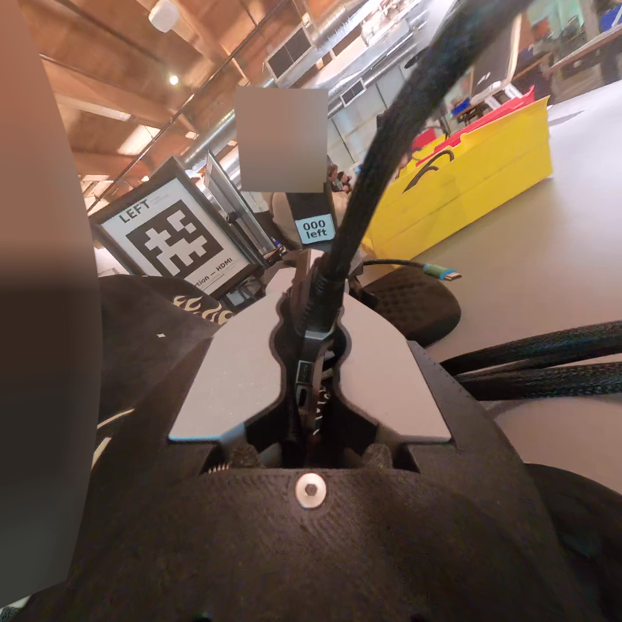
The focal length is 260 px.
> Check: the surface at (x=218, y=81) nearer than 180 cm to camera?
no
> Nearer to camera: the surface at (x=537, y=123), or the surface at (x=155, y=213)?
The surface at (x=537, y=123), it seems.
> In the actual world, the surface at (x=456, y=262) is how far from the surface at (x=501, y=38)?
Somewhere around 103.9 cm.
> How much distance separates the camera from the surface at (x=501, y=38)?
Depth: 83.8 cm.
